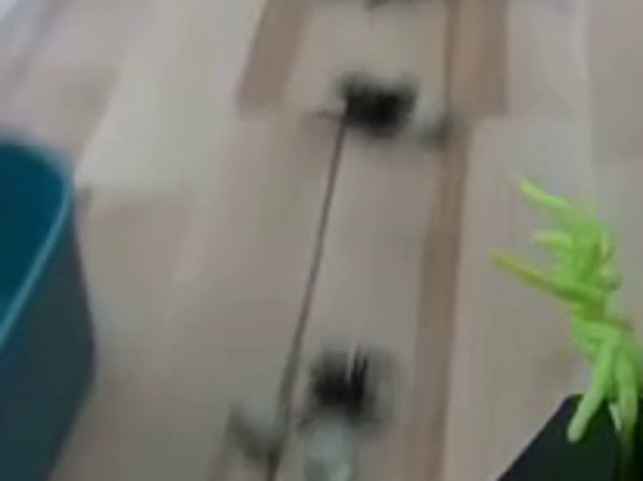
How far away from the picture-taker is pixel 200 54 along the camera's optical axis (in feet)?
1.32

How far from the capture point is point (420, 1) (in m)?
0.41

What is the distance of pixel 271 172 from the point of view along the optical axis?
35.2 cm

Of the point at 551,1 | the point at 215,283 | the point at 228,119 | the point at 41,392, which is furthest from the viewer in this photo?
the point at 551,1

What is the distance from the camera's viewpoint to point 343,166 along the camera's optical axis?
13.76 inches

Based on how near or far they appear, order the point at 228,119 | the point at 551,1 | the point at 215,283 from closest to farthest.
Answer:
the point at 215,283
the point at 228,119
the point at 551,1

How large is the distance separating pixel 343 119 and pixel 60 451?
150mm

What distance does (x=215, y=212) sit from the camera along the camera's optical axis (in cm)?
34.1

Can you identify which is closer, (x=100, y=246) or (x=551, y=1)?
(x=100, y=246)

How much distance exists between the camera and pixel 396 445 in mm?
270

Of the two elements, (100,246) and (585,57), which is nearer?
(100,246)

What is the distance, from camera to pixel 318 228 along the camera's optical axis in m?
0.33

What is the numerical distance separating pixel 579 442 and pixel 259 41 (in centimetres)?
33.3

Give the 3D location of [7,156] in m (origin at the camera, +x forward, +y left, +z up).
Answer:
(0.281, 0.078, 0.021)

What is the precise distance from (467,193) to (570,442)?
9.80 inches

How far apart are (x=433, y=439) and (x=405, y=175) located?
0.347 feet

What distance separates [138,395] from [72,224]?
0.186 ft

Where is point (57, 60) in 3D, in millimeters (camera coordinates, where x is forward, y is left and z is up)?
(408, 96, 67)

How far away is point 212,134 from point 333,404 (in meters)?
0.13

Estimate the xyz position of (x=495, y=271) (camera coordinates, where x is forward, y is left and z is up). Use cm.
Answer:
(30.9, -5.4, -1.0)

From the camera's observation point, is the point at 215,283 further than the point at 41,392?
Yes

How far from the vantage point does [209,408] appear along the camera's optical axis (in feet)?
0.94

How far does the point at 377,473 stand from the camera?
0.27 meters
